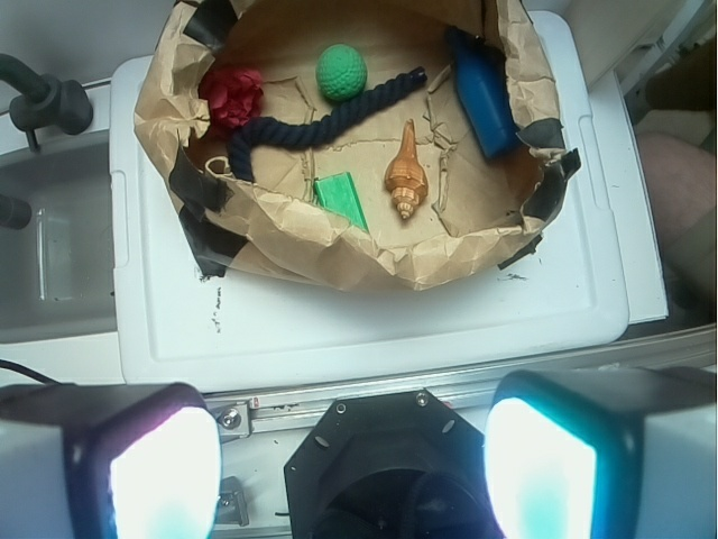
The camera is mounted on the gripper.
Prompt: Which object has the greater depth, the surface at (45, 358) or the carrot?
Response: I can't spot any carrot.

